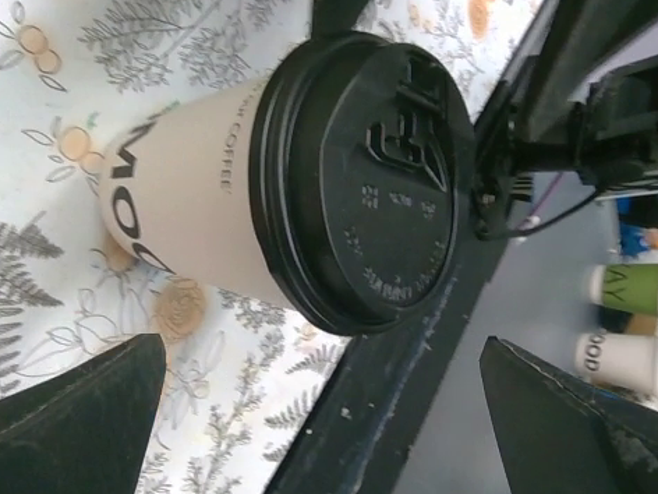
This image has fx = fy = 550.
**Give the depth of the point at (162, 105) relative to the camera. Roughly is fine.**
about 236 millimetres

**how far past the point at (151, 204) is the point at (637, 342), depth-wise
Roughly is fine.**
about 575 millimetres

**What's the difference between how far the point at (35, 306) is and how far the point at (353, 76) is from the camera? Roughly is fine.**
about 59 millimetres

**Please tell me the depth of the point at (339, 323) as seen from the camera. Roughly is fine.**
about 150 millimetres

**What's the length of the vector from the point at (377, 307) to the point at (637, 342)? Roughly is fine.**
about 751 millimetres

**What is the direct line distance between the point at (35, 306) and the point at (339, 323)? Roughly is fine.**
about 119 millimetres

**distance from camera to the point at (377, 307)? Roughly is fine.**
about 148 millimetres

